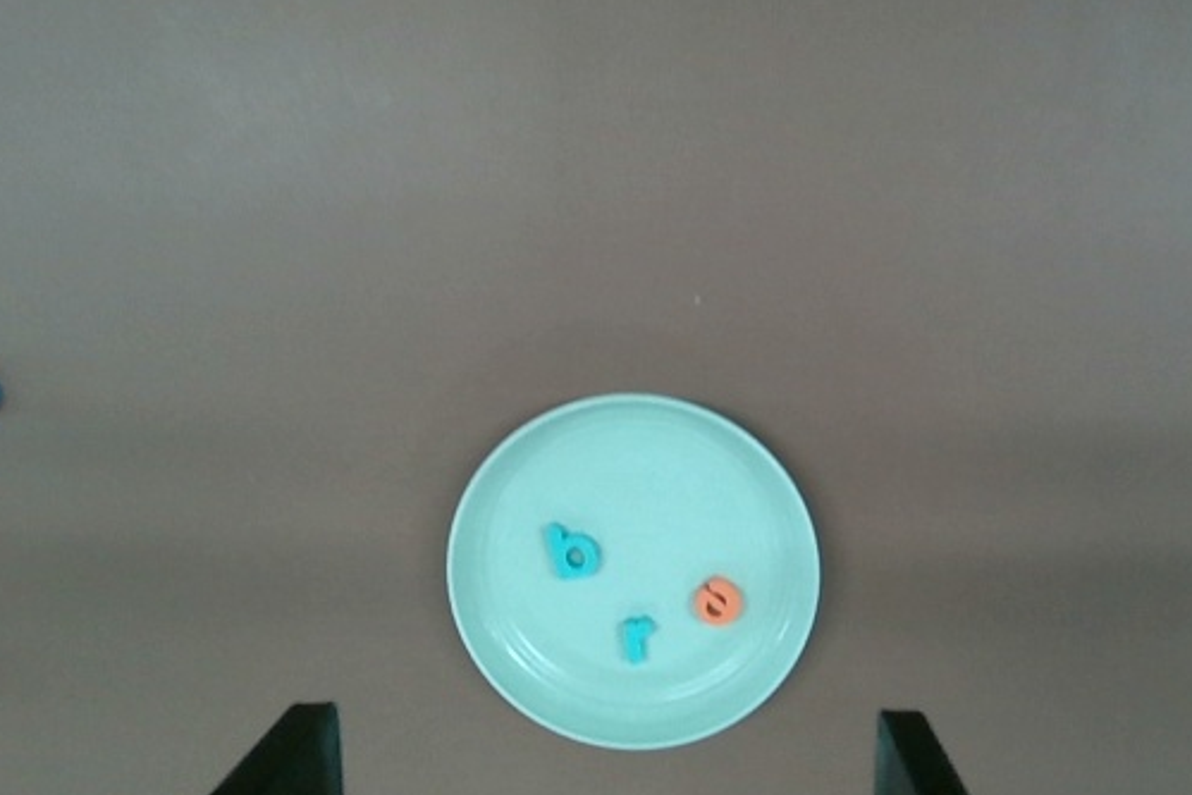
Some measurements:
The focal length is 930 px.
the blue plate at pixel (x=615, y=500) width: 197mm
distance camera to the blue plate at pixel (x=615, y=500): 506mm
